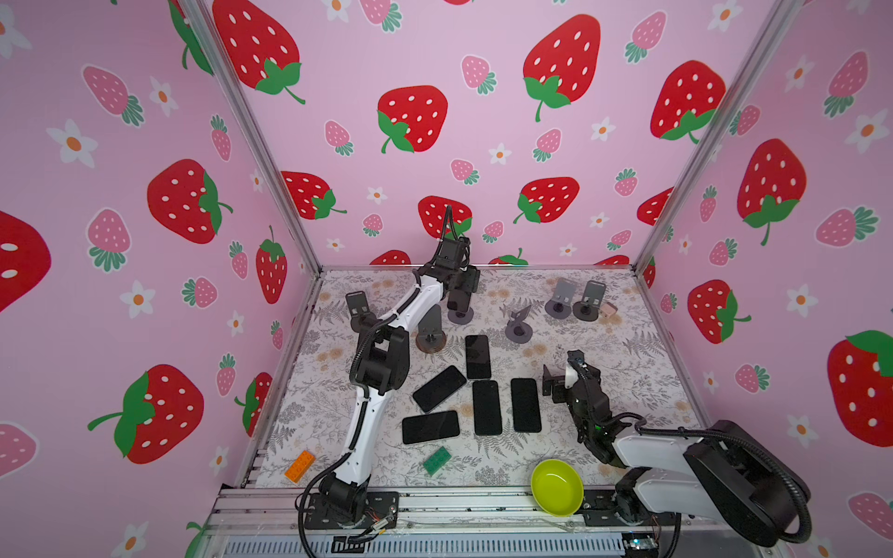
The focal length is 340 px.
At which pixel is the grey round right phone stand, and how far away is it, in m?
(559, 306), 1.104 m
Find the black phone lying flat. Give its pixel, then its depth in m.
(487, 421), 0.881 m
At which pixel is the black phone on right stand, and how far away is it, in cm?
(525, 412), 89.4 cm
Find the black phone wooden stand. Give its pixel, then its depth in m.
(449, 380), 0.952 m
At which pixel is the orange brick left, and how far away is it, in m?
(300, 466), 0.800 m
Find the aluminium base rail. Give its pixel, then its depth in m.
(273, 521), 0.737 m
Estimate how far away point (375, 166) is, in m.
0.98
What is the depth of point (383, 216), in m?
1.11
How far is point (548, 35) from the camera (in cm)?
74.8
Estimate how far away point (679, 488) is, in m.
0.55
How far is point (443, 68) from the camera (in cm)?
79.8
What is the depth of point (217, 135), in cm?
77.5
